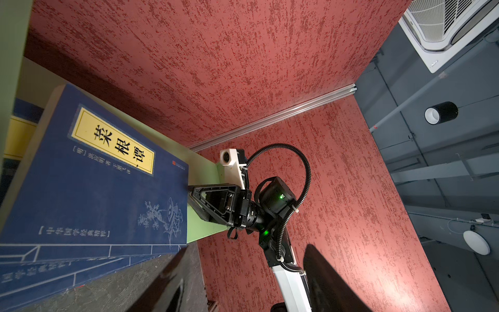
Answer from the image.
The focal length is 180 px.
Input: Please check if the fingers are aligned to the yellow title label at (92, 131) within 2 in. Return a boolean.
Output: False
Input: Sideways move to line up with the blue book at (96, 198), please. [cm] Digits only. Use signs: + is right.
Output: -13.3
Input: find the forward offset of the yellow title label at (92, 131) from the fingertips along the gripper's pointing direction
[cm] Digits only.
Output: 9.0
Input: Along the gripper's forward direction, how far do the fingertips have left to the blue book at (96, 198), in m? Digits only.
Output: 0.058
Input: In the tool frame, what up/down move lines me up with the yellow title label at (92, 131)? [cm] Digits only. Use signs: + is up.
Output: 3.3
